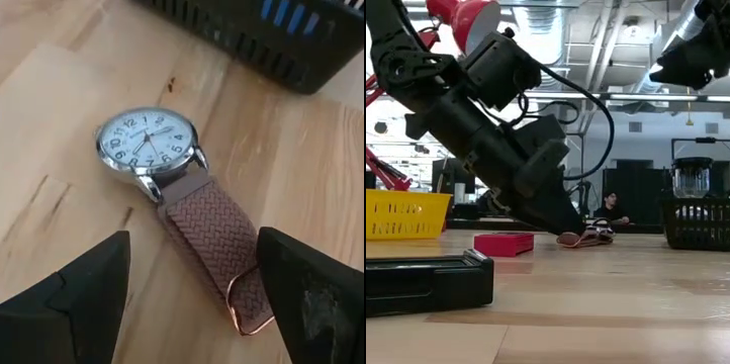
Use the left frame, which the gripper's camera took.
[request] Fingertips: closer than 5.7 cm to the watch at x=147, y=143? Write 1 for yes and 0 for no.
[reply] 1
